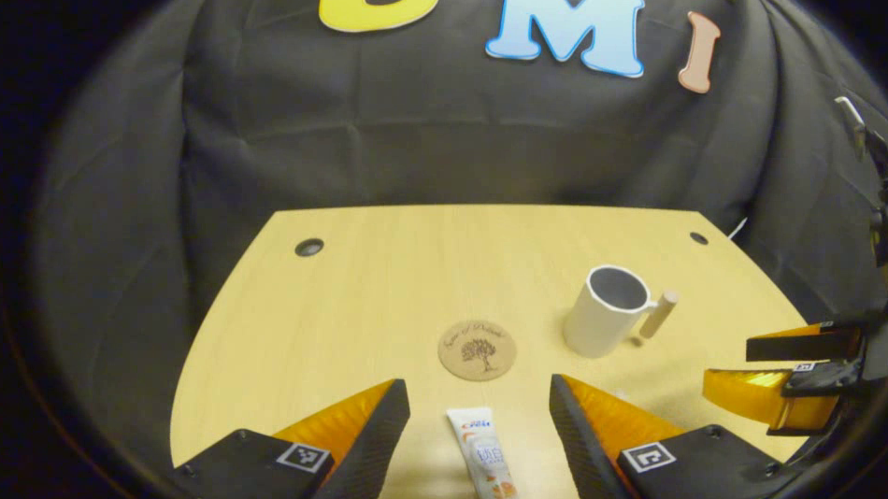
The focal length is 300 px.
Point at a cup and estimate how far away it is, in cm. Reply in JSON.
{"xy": [608, 326], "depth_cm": 30.0}
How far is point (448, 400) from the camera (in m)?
0.286
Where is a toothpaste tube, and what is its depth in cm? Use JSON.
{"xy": [470, 420], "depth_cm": 26.2}
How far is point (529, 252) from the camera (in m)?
0.518
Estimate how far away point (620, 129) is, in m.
0.631
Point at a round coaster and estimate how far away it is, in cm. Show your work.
Pixel: (475, 342)
Edge pixels: (438, 350), (515, 350)
Size in pixels = 515 − 438 = 77 px
Real size ≈ 9.4 cm
Depth = focal length × real size ÷ size in pixels = 300 × 9.4 ÷ 77 = 36.6 cm
